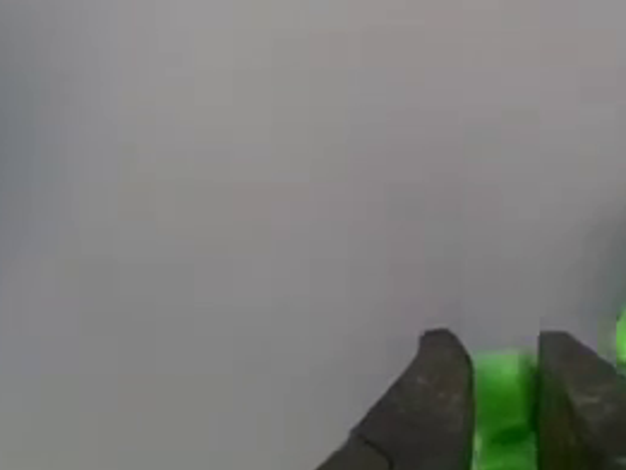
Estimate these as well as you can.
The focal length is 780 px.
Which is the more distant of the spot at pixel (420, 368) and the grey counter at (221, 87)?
The grey counter at (221, 87)
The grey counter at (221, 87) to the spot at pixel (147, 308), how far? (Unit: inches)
1.5 in
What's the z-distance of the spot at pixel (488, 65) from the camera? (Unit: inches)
4.8 in
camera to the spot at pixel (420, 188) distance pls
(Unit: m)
0.123 m
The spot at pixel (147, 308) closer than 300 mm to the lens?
Yes
